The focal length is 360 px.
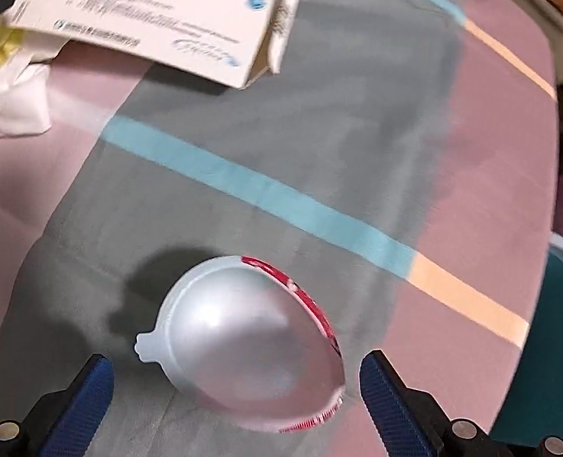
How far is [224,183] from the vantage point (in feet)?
0.510

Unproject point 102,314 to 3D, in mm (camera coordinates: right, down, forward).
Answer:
(-74, 35, 132)

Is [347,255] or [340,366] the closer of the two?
[340,366]

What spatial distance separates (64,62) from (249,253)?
0.151 m

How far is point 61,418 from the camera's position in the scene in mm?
65

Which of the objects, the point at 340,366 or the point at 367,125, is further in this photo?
the point at 367,125

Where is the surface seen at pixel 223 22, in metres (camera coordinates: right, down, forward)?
(-0.024, -0.098, 0.148)

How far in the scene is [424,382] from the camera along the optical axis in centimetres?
14.9

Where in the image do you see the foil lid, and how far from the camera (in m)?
[248, 340], 0.128 m

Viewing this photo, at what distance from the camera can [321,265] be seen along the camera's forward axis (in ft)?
0.503

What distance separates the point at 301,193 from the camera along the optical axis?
0.160 metres

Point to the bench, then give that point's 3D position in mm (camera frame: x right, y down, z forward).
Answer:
[358,133], at (40, -48, 174)

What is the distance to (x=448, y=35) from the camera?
212mm

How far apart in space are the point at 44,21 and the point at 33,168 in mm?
74

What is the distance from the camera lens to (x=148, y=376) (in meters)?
0.130

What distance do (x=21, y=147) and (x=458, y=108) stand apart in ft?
0.806

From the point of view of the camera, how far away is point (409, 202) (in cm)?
16.9

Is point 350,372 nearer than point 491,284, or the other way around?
point 350,372

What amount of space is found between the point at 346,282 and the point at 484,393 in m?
0.102
